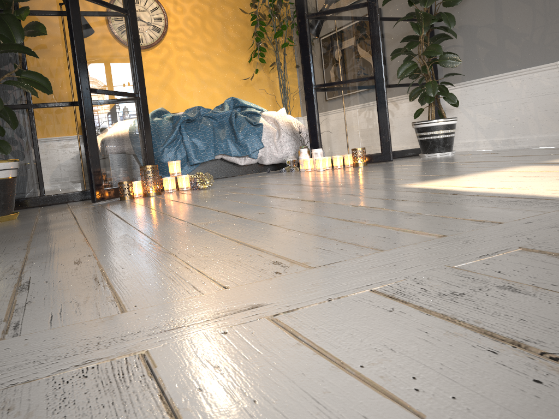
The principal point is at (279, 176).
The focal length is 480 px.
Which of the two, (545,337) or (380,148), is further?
(380,148)

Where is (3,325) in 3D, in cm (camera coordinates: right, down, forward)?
(-41, 22, 71)

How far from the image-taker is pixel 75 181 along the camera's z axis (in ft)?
10.3

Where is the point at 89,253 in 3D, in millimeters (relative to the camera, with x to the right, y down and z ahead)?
(-475, 193, 1209)

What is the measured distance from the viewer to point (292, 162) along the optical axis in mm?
4017

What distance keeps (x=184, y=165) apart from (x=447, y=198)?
271 centimetres

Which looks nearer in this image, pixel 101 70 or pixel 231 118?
pixel 101 70

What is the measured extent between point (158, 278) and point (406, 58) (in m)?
3.61

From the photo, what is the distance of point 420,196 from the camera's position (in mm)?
1617

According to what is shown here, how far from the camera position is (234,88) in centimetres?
642

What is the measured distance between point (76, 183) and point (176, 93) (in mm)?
3137

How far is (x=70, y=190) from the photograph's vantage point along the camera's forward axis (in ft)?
10.3

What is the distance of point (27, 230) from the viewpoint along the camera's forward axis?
1864 mm

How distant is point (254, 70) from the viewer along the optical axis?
6.53 meters

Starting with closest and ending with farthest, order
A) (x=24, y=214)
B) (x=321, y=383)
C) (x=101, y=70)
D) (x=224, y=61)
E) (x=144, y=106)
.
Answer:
(x=321, y=383) → (x=24, y=214) → (x=101, y=70) → (x=144, y=106) → (x=224, y=61)

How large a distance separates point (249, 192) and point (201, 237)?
1.14 meters

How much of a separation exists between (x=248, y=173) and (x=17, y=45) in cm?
217

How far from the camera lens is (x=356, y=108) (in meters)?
3.76

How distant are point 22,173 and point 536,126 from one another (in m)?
3.60

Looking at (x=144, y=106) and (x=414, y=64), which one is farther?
(x=414, y=64)

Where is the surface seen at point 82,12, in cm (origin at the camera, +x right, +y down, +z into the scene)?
(-114, -95, 280)

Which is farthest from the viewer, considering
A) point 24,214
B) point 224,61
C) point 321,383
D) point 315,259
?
point 224,61

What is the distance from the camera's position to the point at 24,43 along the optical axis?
9.88ft
